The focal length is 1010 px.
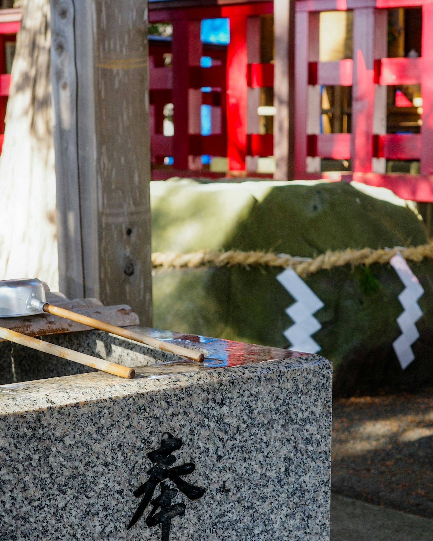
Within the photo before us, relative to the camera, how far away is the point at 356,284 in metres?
6.06

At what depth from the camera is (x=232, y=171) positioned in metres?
8.19

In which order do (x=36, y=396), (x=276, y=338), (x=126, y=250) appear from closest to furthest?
(x=36, y=396) < (x=126, y=250) < (x=276, y=338)

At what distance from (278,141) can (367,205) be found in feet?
4.45

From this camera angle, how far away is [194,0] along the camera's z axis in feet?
26.1

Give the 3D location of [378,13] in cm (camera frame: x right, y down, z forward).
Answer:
(119, -190, 743)

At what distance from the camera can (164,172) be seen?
8697 millimetres

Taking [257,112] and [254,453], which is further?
[257,112]

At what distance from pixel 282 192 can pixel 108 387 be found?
14.8 ft

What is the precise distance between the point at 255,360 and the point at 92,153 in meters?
1.72

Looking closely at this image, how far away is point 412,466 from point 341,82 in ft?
11.6

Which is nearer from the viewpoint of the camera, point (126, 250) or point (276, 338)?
point (126, 250)

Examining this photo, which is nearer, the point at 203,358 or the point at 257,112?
the point at 203,358

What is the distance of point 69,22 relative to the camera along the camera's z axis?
11.8 ft

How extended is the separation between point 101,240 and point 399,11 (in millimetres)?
6215

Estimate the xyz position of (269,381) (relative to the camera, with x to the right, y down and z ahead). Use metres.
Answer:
(0.11, 0.22, 2.03)

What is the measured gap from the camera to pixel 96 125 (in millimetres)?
3585

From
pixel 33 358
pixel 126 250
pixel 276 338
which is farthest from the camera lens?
pixel 276 338

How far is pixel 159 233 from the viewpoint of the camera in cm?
635

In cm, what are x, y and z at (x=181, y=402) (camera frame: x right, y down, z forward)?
(-7, 25, 192)

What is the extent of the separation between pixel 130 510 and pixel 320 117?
6055 mm

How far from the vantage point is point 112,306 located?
2562 millimetres

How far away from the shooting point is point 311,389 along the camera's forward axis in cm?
211
